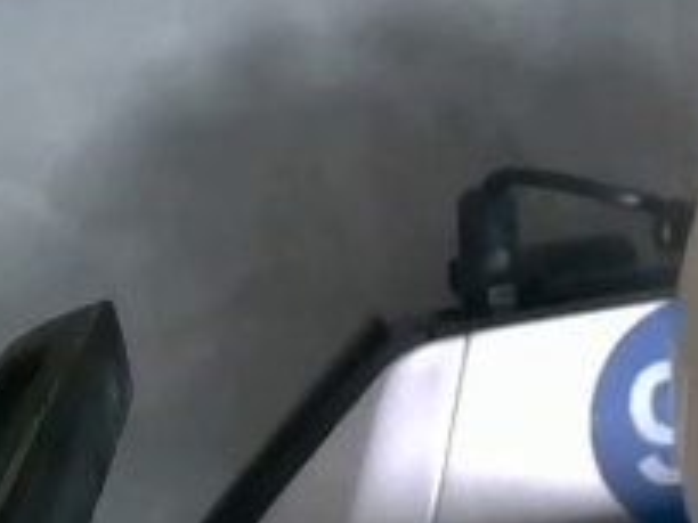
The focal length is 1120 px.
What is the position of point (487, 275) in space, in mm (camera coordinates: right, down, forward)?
(56, 6, 453)

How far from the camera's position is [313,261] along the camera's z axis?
0.653 meters

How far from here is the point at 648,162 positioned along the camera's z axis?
0.652 metres

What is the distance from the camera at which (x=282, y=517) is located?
434 mm

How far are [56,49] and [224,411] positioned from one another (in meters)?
0.218

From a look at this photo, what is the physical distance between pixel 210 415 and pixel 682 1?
0.362m

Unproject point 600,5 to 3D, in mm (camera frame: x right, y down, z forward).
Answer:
(142, -143, 638)

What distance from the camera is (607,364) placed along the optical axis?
16.69 inches

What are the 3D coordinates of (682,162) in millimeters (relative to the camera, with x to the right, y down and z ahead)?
(197, -58, 656)

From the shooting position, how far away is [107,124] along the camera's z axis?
632 mm

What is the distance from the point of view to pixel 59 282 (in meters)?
0.643

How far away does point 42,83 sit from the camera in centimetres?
62.8

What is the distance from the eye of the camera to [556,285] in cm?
44.6

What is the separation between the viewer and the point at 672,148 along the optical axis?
2.140 feet

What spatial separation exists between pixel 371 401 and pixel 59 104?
0.294 m
